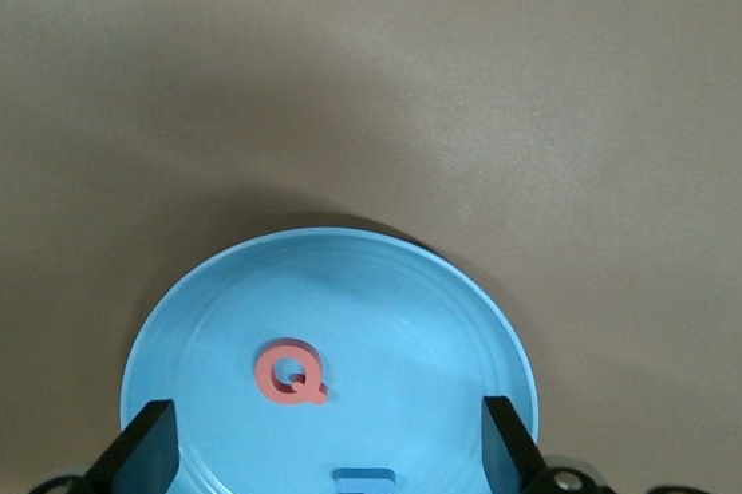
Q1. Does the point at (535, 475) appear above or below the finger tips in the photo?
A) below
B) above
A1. A

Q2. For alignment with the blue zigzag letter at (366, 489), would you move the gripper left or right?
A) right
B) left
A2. A

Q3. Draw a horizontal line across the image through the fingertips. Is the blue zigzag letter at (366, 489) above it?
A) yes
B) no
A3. B

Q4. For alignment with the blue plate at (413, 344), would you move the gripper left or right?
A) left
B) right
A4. B

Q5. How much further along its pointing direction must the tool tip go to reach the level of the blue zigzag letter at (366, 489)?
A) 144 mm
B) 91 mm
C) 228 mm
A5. B

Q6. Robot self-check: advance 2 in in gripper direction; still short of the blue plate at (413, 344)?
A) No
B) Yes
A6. B

